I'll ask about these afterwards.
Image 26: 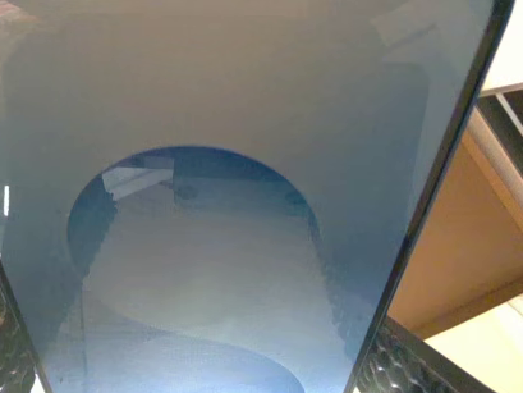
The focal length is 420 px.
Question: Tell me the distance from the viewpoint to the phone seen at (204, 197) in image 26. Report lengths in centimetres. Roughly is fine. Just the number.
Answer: 6

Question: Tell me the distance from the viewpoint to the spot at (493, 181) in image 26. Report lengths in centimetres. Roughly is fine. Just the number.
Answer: 101

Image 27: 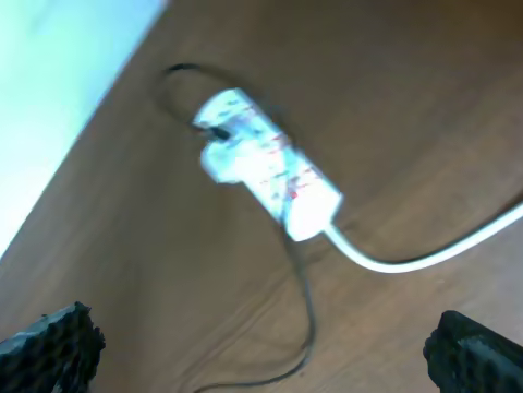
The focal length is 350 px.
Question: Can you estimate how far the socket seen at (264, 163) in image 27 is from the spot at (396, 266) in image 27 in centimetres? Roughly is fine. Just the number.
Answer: 18

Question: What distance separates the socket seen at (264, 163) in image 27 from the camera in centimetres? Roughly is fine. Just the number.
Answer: 40

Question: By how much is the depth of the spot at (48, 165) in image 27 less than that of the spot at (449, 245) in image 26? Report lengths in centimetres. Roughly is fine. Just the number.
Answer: 36

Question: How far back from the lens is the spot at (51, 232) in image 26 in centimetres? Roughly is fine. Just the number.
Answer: 6

